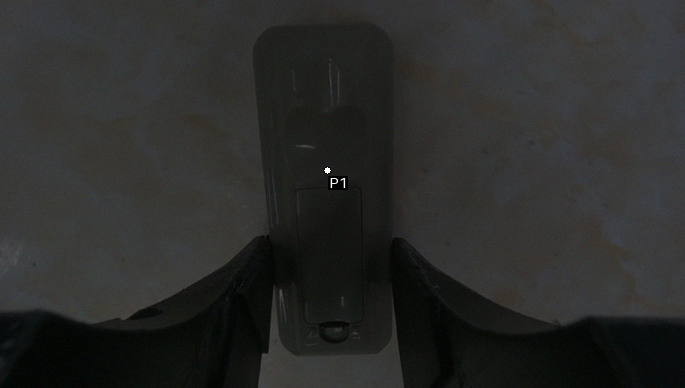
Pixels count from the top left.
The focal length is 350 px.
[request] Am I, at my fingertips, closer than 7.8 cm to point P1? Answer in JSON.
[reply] {"estimate": true}
